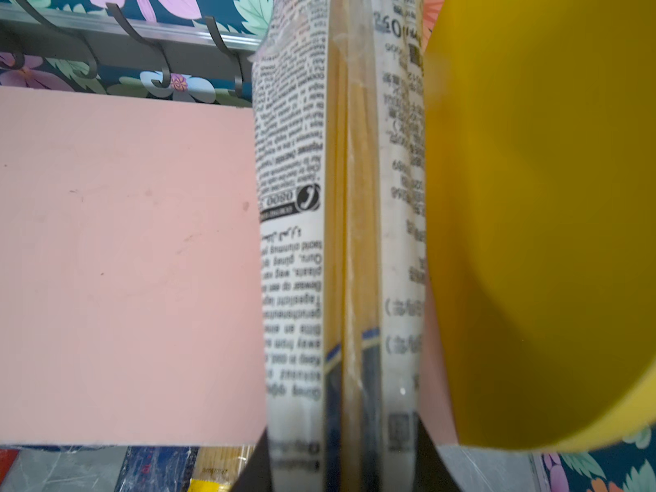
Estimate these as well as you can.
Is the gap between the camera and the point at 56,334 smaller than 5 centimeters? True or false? False
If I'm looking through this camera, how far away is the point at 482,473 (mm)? Maybe 437 millimeters.
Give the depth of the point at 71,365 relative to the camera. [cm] Close to 11.9 centimeters.
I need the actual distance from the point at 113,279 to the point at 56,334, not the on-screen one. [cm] It comes to 2.8 centimeters.
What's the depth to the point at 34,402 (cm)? The point at 34,402 sits about 11.4 centimeters away.
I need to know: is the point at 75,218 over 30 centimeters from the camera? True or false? False
